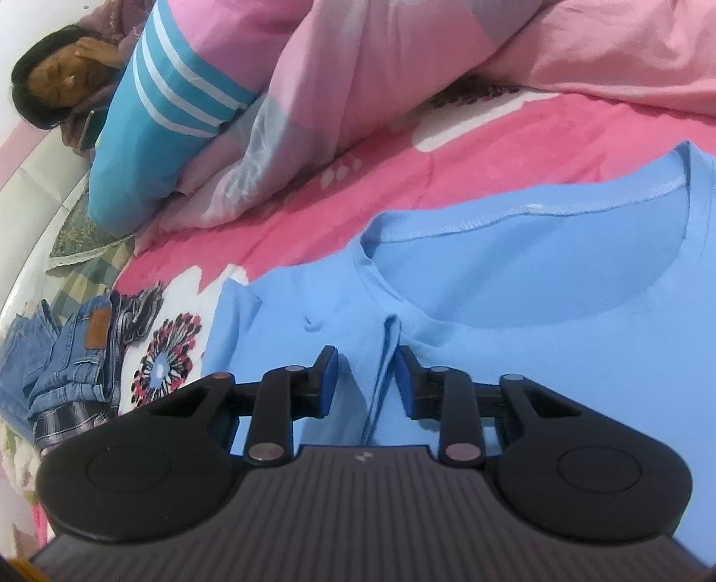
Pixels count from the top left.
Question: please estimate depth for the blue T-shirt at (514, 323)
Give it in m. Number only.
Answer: 0.136

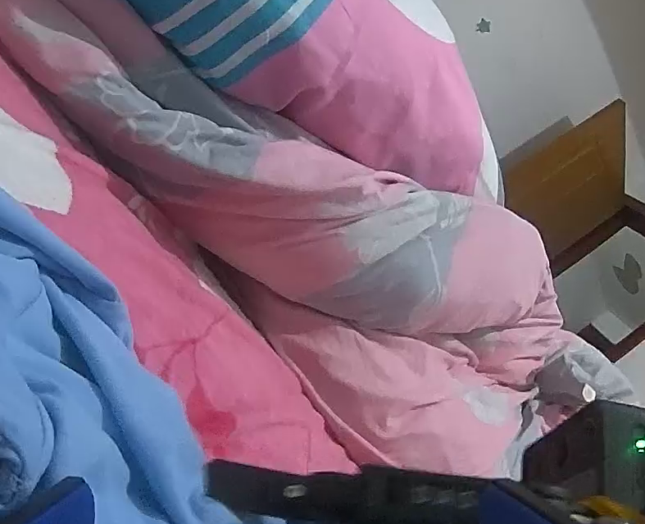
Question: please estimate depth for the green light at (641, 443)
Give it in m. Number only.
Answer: 0.246

